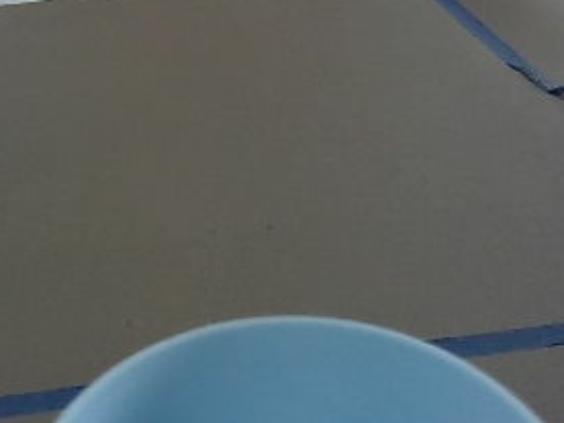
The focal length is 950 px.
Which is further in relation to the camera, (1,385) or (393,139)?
(393,139)

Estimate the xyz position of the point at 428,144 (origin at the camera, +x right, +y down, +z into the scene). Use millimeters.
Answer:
(62, -29, 410)

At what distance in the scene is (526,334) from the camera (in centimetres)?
29.6

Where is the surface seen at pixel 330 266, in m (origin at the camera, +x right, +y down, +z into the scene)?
(0.016, 0.019, 0.331)

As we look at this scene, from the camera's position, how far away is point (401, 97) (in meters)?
0.454

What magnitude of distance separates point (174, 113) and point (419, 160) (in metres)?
0.122

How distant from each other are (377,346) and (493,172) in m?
0.231

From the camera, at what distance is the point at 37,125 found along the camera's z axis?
445 mm

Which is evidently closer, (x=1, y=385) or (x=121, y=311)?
(x=1, y=385)

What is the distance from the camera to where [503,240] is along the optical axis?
13.47 inches

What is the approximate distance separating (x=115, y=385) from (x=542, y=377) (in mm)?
156

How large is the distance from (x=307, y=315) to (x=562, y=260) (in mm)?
91

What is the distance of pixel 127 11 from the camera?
1.919ft

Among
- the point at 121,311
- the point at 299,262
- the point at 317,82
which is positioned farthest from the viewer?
the point at 317,82

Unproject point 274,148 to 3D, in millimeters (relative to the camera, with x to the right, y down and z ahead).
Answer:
(-3, -27, 413)

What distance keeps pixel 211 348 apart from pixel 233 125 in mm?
274

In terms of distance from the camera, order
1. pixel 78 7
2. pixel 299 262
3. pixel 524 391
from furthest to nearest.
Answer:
pixel 78 7 > pixel 299 262 > pixel 524 391

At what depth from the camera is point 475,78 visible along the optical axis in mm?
470

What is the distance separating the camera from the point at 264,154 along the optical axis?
407 millimetres

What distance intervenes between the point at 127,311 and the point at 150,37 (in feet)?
0.874

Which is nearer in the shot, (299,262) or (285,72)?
(299,262)

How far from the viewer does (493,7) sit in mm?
556

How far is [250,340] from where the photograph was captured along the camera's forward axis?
170mm
